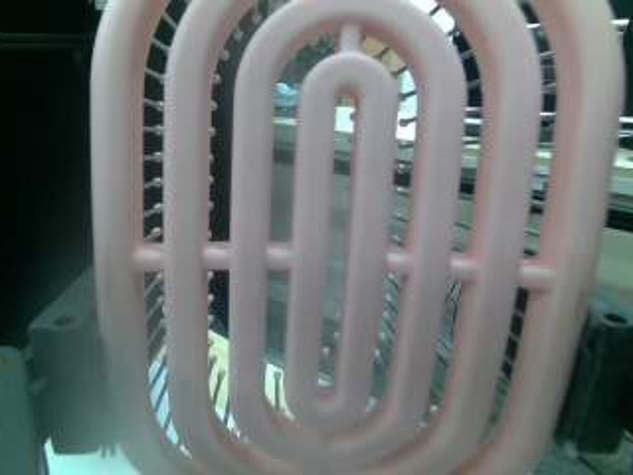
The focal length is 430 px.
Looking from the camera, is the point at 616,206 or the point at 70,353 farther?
the point at 616,206

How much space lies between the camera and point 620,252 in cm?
116.7

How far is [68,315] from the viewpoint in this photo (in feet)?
0.22

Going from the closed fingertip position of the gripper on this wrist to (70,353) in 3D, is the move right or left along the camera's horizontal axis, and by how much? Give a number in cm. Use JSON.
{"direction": "left", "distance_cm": 3.7}

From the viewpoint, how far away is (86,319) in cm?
6.6

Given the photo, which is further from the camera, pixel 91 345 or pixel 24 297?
pixel 24 297

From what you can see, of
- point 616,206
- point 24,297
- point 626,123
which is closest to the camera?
point 616,206

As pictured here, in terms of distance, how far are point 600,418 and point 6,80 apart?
3.926 feet

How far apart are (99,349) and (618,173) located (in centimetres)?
126.8

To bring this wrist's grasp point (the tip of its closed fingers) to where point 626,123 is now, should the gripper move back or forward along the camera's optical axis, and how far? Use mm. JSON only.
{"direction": "forward", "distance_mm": 1234}

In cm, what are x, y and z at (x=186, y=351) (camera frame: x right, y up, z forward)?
(-2.1, -1.9, 6.8)

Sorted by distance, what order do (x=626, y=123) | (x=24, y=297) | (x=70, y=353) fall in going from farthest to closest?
1. (x=626, y=123)
2. (x=24, y=297)
3. (x=70, y=353)

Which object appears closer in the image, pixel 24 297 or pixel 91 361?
pixel 91 361

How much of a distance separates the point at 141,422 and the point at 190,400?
11mm

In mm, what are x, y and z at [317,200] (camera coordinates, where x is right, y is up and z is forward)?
(0, 6, 65)

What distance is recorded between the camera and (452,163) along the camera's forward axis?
66mm

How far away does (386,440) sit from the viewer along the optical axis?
0.240 ft

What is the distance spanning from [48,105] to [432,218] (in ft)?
3.96

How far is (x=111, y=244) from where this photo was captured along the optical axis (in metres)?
0.07

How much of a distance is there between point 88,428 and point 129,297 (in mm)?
24

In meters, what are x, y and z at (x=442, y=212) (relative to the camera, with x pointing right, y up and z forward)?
(0.019, 0.004, 0.066)

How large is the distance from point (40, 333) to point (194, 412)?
0.091ft

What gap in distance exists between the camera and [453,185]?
6.6 cm

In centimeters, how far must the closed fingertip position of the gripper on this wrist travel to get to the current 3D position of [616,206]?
89.9

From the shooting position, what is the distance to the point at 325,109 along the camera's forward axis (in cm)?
6.4

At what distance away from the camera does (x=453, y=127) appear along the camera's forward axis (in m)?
0.07

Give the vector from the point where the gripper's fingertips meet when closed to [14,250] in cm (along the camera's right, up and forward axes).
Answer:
(-74.5, -2.4, 88.1)
